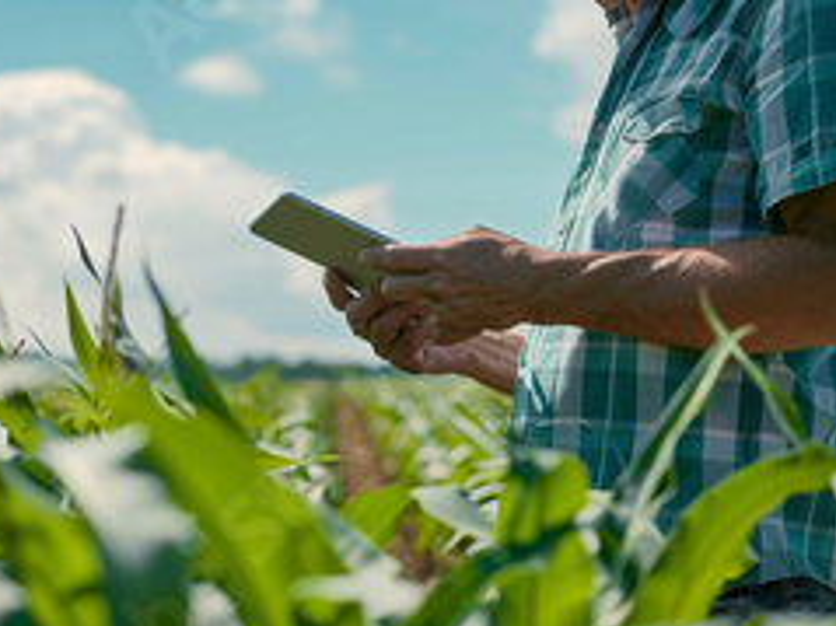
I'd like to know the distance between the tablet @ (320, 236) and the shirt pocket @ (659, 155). 29 cm
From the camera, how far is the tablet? 151 cm
